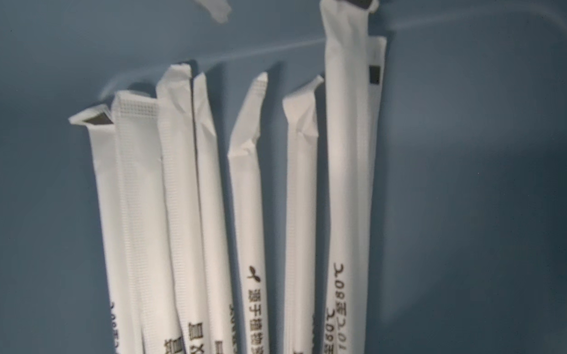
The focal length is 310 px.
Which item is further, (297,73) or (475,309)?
(297,73)

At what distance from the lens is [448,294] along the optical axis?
0.273 feet

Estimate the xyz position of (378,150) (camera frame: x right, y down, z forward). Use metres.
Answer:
(0.030, -0.008, 0.094)

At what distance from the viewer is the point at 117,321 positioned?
12.8 centimetres

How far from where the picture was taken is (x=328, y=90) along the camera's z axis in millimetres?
92

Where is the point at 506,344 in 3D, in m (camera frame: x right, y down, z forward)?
(0.066, 0.046, 0.076)

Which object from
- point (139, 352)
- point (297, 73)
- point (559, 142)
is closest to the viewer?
point (559, 142)

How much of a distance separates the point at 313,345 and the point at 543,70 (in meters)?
0.103

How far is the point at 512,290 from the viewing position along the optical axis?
0.250ft

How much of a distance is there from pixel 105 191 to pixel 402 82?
11.4cm

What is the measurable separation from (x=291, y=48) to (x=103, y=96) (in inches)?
2.86

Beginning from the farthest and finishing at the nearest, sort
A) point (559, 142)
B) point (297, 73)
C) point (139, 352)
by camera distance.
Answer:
point (139, 352) > point (297, 73) > point (559, 142)

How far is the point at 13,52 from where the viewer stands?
4.40 inches

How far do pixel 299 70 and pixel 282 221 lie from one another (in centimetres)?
4.5

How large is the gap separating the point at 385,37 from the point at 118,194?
0.108 meters

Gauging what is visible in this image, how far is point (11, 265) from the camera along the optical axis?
0.377 feet

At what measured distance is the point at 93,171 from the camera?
0.443ft

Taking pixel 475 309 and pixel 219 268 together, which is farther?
pixel 219 268

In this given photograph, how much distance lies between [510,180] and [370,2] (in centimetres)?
6.0

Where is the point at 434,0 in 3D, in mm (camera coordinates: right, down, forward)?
(41, -44, 84)

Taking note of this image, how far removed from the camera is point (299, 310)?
0.319 ft

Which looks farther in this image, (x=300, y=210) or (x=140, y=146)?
(x=140, y=146)

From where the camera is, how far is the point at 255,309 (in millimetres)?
105
